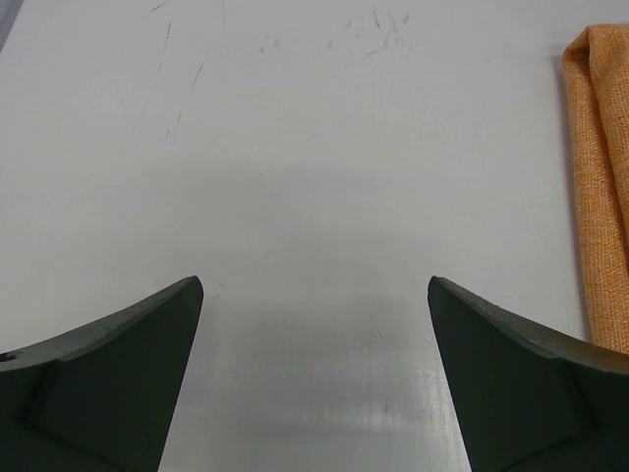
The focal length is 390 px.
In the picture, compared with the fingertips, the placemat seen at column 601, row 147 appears higher.
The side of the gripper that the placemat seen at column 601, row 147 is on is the right.
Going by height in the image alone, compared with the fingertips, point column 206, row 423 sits lower.
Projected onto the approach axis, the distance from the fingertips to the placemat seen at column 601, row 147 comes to 0.089 m.
